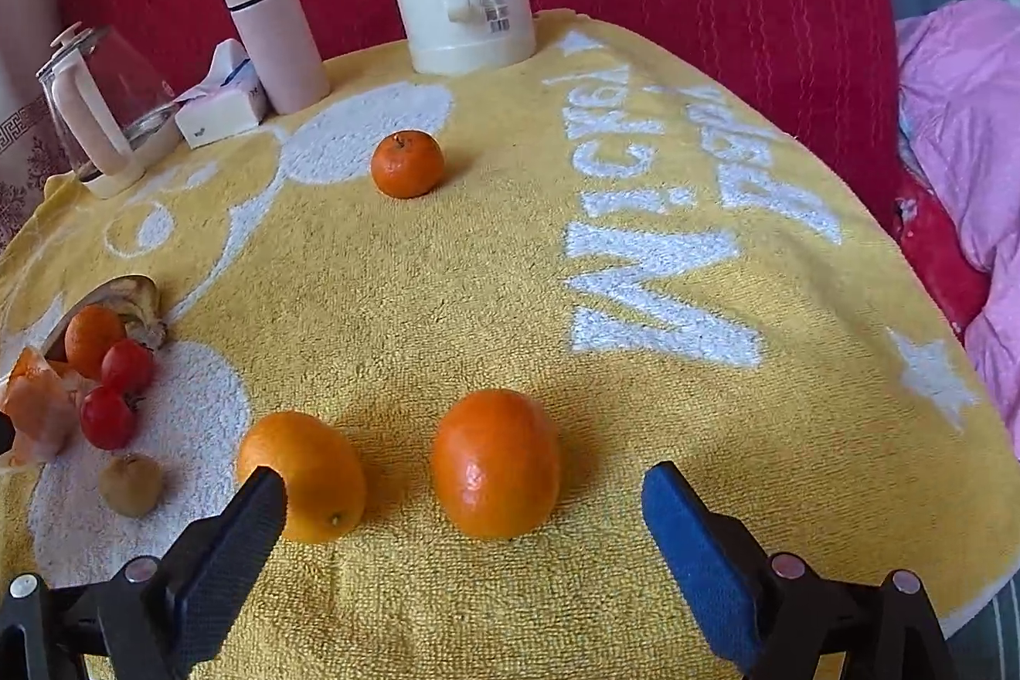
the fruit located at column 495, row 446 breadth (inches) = 1.3
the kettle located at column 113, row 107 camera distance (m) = 0.372
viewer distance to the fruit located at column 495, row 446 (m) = 0.115
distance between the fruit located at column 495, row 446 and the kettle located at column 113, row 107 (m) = 0.546
